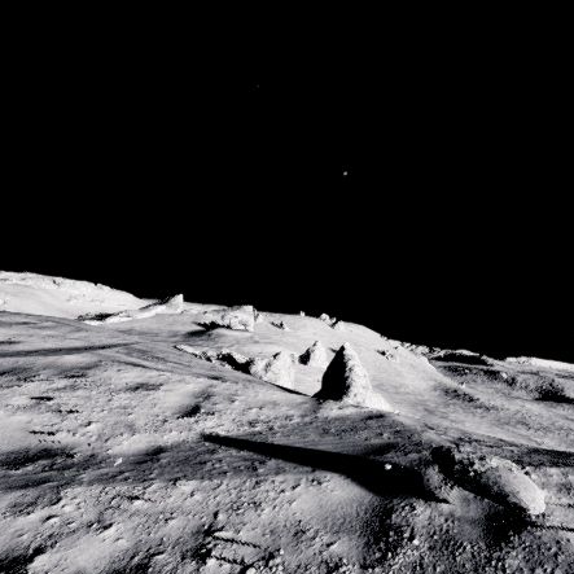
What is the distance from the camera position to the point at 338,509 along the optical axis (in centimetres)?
369

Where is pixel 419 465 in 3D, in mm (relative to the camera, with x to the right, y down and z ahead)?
(1540, 2099, 4464)

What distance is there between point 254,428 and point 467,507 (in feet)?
11.8

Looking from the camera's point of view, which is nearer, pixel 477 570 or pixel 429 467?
pixel 477 570

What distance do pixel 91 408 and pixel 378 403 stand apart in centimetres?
799

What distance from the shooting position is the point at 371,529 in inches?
135

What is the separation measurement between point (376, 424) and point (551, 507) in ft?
11.2

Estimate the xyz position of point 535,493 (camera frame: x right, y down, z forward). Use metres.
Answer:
(2.22, 1.85, 3.29)

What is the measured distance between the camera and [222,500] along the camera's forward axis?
3.84m

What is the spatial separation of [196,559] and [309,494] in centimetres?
121

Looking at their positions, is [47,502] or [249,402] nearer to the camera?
[47,502]

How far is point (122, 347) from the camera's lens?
1078cm

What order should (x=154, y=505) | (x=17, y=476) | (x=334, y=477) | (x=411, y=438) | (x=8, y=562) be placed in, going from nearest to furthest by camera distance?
(x=8, y=562) < (x=154, y=505) < (x=334, y=477) < (x=17, y=476) < (x=411, y=438)

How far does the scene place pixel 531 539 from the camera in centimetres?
313

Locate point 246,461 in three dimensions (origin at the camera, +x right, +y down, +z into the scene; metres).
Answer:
(-0.46, 2.11, 4.79)

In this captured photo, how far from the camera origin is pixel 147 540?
336 cm

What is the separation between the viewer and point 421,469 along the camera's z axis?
170 inches

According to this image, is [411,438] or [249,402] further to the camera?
[249,402]

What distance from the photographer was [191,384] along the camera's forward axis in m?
7.69

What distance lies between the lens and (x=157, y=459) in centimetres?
499

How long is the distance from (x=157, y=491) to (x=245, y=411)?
3.09 metres

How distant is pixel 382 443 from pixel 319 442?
0.90m

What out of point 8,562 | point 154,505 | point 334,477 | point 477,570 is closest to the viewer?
point 477,570
